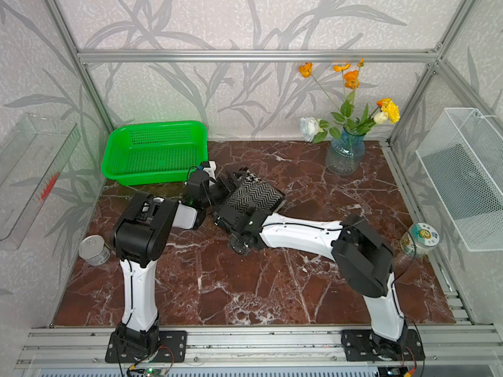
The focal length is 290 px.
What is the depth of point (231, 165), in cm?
115.3
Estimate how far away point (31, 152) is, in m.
0.775
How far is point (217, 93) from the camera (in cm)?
110.5
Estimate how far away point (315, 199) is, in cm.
104.9
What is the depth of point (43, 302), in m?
0.830
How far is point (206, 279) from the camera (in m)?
0.868
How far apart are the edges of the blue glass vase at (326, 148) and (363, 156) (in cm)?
13.1
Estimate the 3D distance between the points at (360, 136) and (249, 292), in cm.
63.2
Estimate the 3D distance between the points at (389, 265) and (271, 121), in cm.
78.8
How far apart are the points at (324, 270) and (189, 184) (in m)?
0.484
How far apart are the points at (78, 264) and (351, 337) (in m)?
0.815
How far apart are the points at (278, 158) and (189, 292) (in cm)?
59.9
